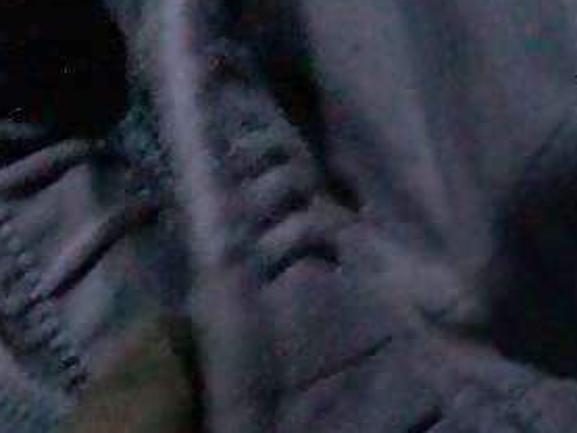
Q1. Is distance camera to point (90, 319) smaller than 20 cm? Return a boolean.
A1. true

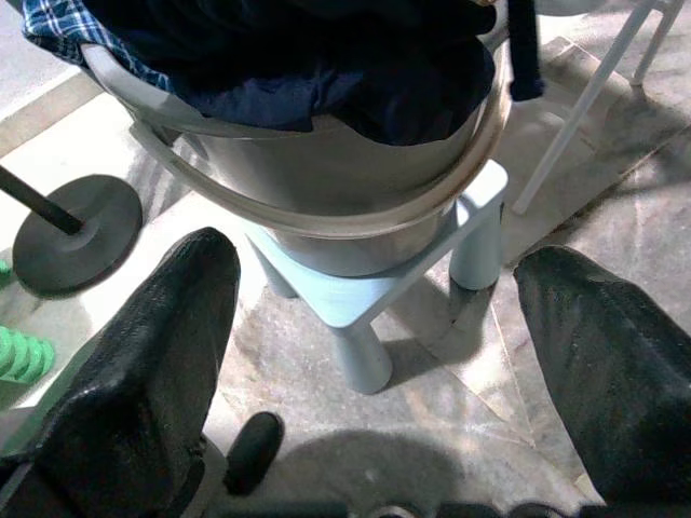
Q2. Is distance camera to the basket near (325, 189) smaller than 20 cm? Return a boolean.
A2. false

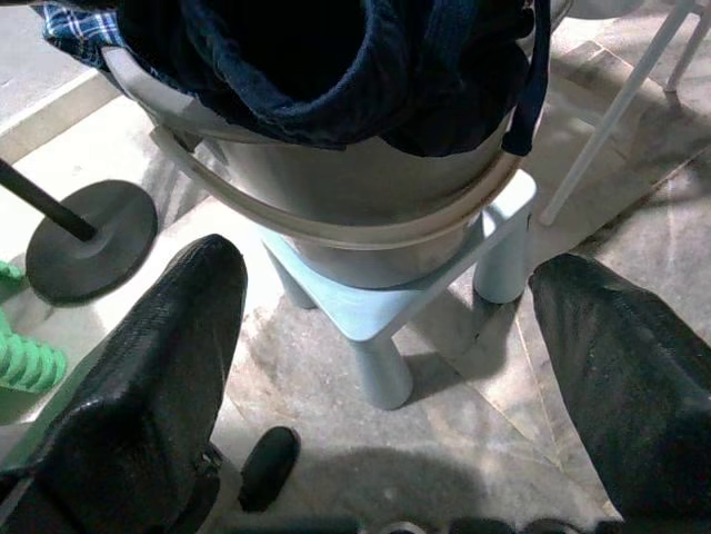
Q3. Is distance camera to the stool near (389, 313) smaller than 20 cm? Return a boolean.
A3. false

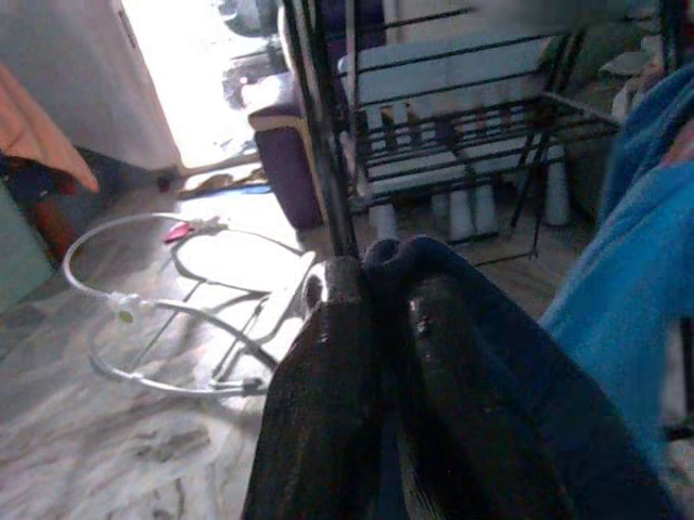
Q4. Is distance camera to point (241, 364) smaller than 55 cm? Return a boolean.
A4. false

